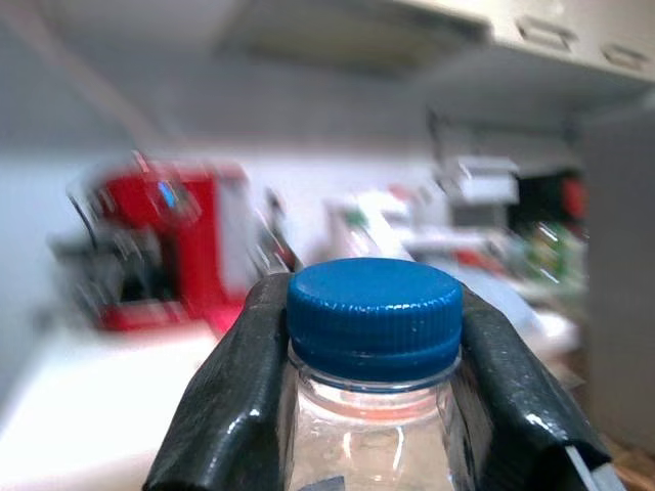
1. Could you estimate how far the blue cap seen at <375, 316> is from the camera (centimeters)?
6 cm
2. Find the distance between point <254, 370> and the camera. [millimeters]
62 mm
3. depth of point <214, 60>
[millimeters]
926 mm
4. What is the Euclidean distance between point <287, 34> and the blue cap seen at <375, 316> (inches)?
40 in
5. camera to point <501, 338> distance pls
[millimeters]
69 mm
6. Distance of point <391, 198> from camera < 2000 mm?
Yep
